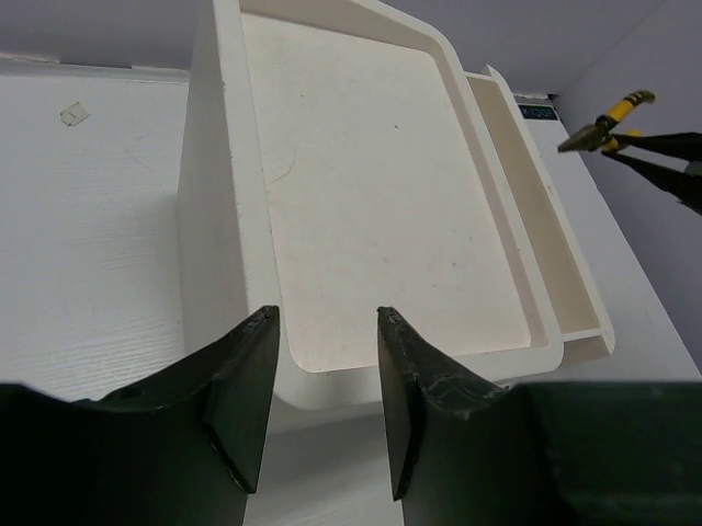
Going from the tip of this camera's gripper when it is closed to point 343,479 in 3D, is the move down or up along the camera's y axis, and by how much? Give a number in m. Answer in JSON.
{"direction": "down", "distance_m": 0.190}

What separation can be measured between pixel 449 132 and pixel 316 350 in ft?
0.632

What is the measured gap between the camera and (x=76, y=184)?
0.430 m

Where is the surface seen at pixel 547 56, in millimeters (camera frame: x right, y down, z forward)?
(368, -378, 764)

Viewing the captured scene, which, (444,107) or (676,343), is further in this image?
(676,343)

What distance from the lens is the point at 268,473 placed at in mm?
392

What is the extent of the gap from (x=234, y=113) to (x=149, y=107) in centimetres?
36.8

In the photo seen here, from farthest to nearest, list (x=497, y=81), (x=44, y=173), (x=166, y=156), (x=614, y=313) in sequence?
1. (x=614, y=313)
2. (x=166, y=156)
3. (x=44, y=173)
4. (x=497, y=81)

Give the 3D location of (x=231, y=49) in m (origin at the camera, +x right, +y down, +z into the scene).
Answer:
(-0.055, -0.108, 0.212)

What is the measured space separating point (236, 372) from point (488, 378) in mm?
164

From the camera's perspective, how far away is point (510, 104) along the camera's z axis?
384 mm

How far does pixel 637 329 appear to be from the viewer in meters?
0.680

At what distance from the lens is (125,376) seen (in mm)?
380

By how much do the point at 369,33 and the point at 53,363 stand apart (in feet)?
1.214

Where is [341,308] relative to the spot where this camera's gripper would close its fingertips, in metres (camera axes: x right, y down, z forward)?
(0.005, 0.004, 0.068)

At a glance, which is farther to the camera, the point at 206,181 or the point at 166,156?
the point at 166,156

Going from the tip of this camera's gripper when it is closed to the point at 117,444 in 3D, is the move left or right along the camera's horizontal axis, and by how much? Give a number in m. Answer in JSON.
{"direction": "left", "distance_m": 0.021}

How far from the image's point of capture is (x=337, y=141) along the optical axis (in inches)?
10.29

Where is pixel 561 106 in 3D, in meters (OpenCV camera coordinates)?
(0.461, -0.338, 0.900)

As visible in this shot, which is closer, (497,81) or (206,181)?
(206,181)

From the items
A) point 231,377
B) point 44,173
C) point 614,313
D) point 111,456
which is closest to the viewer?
point 111,456

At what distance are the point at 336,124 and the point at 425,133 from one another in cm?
6.7

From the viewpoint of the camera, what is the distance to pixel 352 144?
0.266m

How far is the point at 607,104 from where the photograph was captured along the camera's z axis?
819 mm

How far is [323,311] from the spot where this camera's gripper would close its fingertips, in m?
0.063

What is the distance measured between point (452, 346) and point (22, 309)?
364 mm

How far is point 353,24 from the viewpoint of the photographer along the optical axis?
30.4 cm
